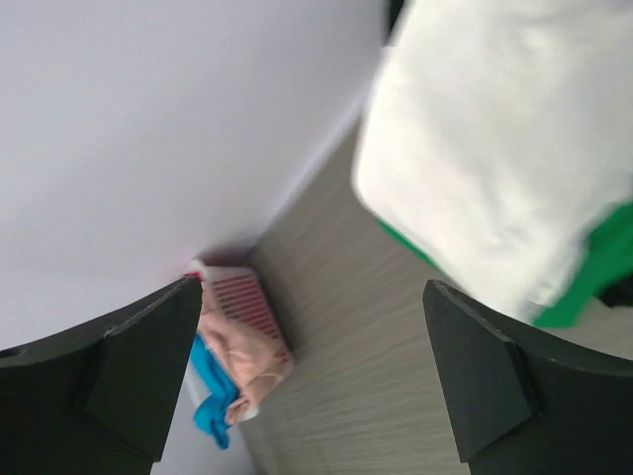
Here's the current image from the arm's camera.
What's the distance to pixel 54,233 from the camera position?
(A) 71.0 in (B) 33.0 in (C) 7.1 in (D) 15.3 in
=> D
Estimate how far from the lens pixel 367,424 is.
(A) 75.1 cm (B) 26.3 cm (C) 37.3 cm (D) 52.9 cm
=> D
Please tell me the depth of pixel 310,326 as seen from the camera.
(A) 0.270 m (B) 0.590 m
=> B
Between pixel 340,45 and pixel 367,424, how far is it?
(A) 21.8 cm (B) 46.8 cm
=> B
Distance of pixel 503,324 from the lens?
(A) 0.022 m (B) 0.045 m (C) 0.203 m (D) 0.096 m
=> D
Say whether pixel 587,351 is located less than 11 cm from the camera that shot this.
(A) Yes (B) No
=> A
